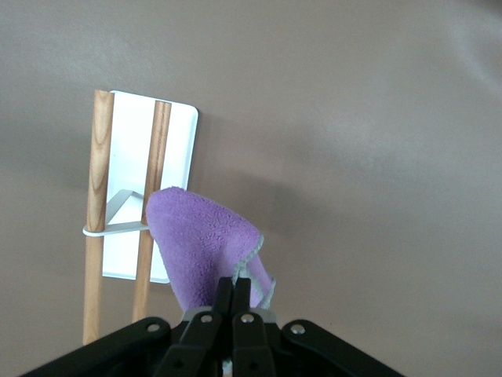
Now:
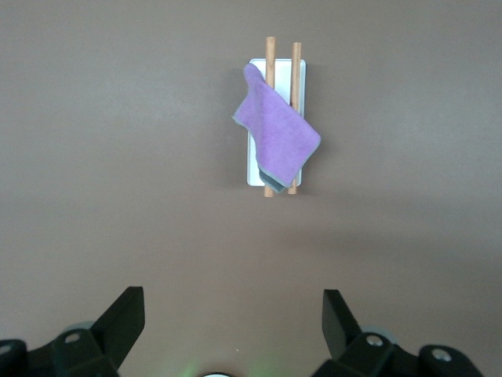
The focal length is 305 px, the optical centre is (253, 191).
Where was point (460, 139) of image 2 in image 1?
[391, 245]
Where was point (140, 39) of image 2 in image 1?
out of view
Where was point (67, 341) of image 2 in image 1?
on the gripper
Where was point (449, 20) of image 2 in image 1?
[408, 91]
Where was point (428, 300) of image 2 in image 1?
out of view
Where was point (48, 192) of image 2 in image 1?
out of view
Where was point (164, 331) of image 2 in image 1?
out of view
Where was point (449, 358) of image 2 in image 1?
on the gripper
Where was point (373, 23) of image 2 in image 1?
[309, 71]
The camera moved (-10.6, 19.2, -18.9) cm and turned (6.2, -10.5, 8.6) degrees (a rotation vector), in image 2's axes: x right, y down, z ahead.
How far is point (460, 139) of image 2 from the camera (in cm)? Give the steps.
Same point in image 1: (391, 245)
Lens distortion: small
Corrected for the turn = (391, 245) rotated by (-6.2, 10.5, -8.6) degrees = (480, 259)
Disparity in y = 259 - 139 = 120 px
Pixels from centre = 259 - 191 = 68 px
Depth = (focal length · move down - pixels from centre · move ahead) / disparity = (305 · 19.2 - 68 · (-18.9)) / 120 = (5856 - (-1285.2)) / 120 = 7141.2 / 120 = 59.5 cm
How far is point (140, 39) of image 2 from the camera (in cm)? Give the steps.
Same point in image 1: out of view, so can't triangulate
Depth by eye ≈ 57.4 cm
